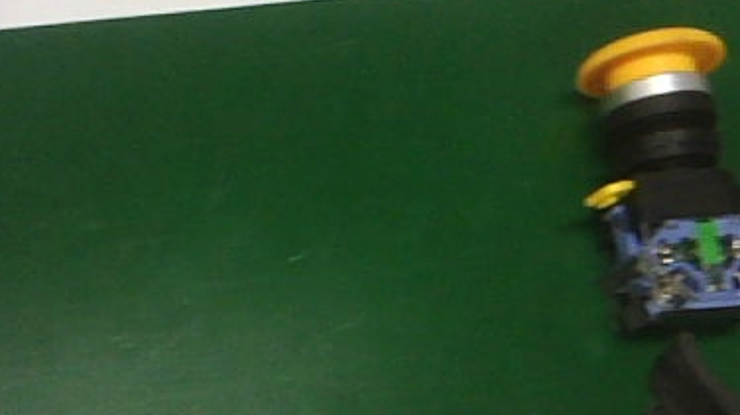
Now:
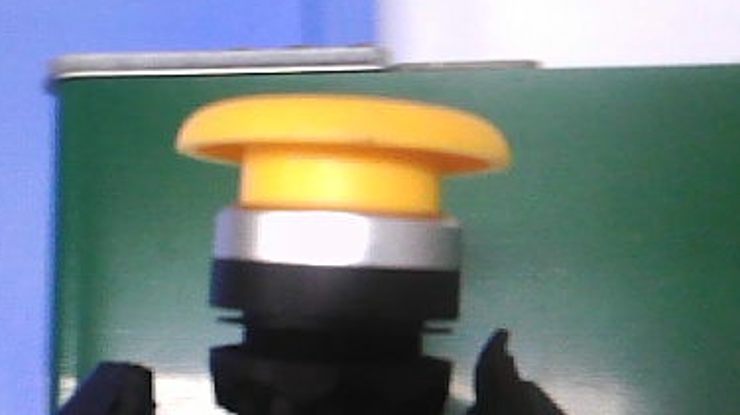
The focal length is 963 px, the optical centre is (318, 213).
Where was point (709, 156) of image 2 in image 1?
[95, 86]
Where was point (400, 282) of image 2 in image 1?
moved
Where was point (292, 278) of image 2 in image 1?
moved
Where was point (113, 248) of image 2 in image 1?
out of view
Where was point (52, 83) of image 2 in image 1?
out of view
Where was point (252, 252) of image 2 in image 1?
moved
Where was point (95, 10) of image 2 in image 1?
out of view
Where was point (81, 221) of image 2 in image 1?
out of view
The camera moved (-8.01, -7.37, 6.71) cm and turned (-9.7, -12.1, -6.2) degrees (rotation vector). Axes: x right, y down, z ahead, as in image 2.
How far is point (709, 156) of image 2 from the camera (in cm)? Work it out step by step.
Same point in image 1: (95, 86)
Lens distortion: small
Corrected for the turn = (95, 86) rotated by (9.7, 12.1, 6.2) degrees = (322, -93)
Parallax in x = 322 - 709 = -387 px
Pixels from centre = 322 - 318 = 4 px
Depth = (focal length * move right - pixels from centre * move ahead) / parallax = (963 * (-8.01) - 4 * 6.71) / (-387) = (-7713.63 - 26.84) / (-387) = -7740.47 / (-387) = 20.0 cm
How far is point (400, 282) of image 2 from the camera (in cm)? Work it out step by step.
Same point in image 1: it moved, so can't triangulate
Depth ≈ 11.1 cm
